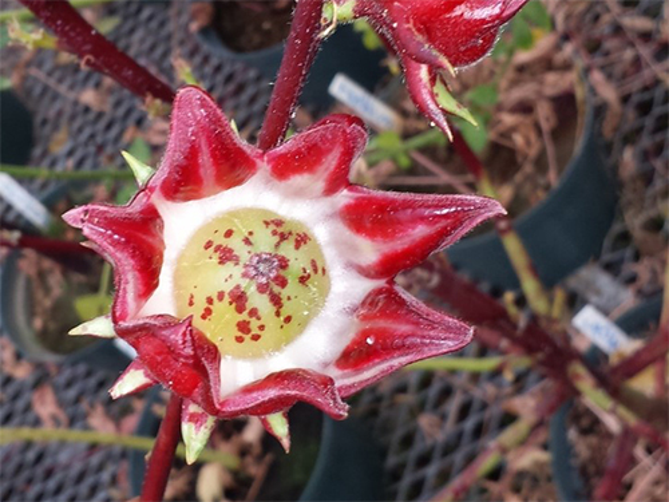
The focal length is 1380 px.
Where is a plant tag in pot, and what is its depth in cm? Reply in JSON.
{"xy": [364, 103], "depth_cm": 28.1}
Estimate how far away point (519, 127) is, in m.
0.297
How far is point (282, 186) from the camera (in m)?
0.164
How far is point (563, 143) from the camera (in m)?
0.293
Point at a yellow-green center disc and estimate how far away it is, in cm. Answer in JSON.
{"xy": [250, 281], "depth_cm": 16.5}
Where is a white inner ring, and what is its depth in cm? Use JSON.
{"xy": [333, 252], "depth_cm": 16.8}
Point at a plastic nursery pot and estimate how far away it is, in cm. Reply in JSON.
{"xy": [553, 221], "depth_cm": 27.7}
